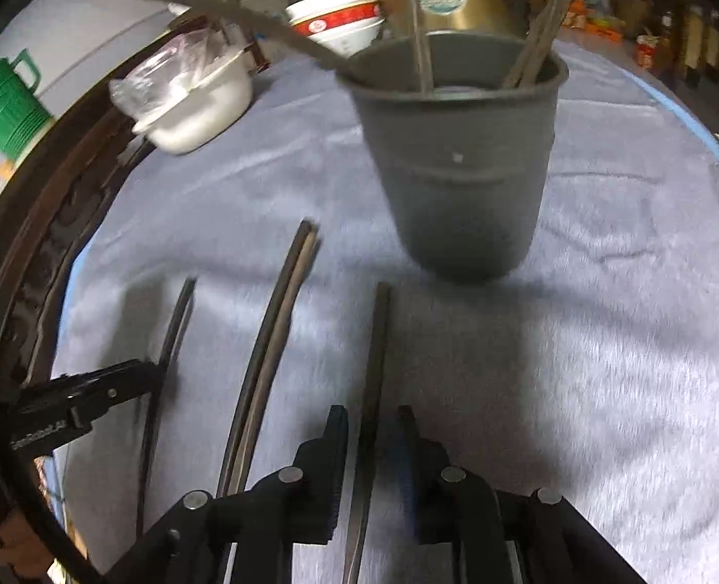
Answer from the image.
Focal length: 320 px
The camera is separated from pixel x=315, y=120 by 0.282 m.
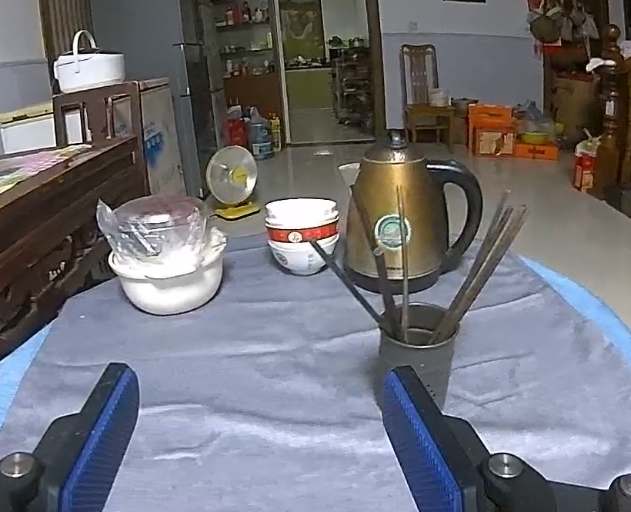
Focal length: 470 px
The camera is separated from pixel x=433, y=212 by 0.693 m.
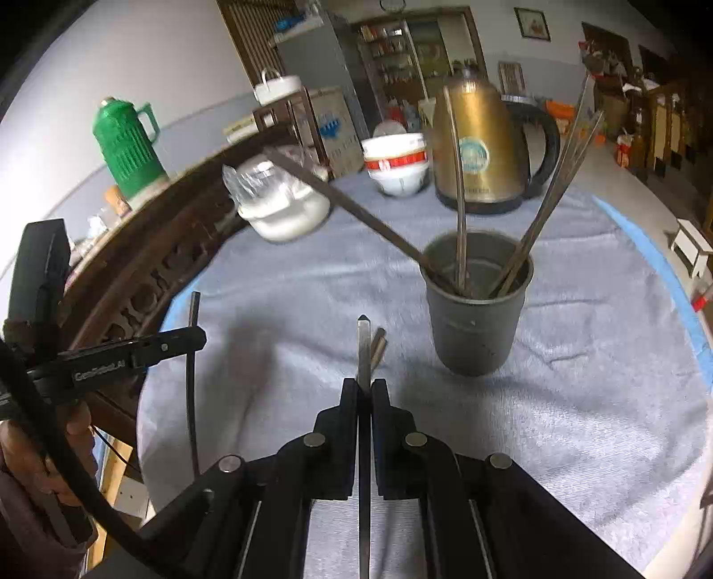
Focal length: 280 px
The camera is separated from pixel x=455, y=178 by 0.360 m.
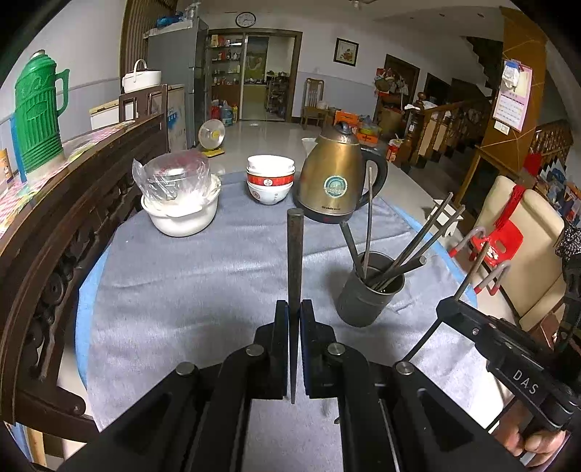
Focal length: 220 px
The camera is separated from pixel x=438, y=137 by 2.442 m.
